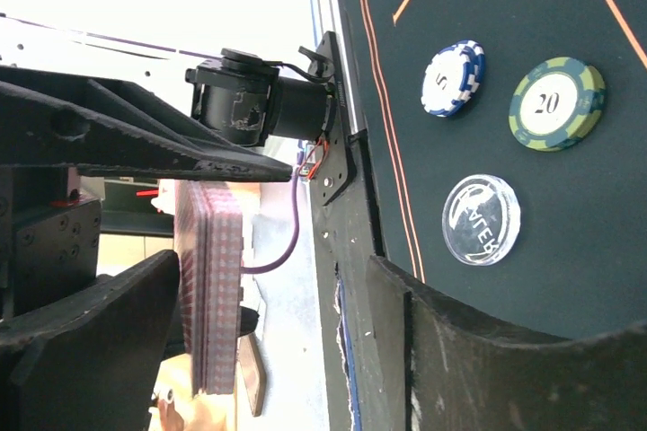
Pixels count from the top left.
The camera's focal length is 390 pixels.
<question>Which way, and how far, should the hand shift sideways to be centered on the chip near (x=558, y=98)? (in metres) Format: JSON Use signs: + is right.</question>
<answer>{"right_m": 0.124}</answer>
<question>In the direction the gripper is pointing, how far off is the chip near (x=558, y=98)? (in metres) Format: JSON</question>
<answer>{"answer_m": 0.064}</answer>
